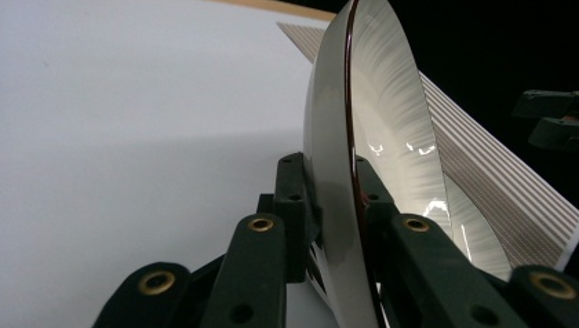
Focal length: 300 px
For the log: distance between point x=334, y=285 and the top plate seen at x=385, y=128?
Around 6.0 inches.
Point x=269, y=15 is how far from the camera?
Around 18.3 inches.
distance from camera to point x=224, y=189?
Around 8.3 inches.
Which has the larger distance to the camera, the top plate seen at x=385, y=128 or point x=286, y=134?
Point x=286, y=134.
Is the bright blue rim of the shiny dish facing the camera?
The rim facing the camera is dark brown, not bright blue.
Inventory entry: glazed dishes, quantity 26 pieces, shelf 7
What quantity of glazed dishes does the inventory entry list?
26 pieces
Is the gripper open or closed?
It is closed on the edge of a dish.
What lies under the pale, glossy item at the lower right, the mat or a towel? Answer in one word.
Mat
